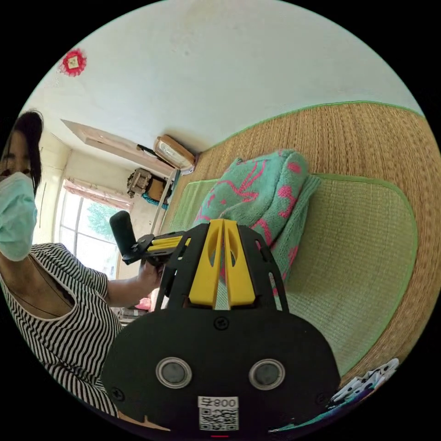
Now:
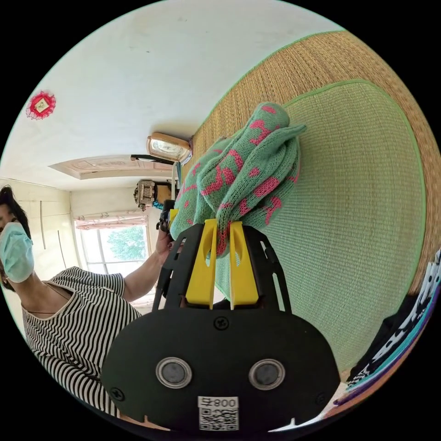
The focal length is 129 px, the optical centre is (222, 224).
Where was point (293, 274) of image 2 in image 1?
hidden
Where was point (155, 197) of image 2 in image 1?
[146, 190]
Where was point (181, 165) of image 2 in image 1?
[180, 173]
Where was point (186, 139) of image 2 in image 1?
[193, 153]
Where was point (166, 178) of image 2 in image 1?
[164, 176]
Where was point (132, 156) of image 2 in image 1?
[138, 146]
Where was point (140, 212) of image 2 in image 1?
[128, 198]
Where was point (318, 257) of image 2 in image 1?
hidden
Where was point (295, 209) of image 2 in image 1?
hidden
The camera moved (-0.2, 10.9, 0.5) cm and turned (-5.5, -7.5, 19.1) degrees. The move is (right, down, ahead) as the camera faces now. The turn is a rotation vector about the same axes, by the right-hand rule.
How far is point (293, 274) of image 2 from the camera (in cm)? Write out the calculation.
In image 1: hidden, so can't triangulate
Estimated depth ≈ 24.9 cm
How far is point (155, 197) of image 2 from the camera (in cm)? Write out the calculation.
In image 1: (146, 190)
Lens distortion: too large to triangulate
Estimated depth ≈ 211.9 cm
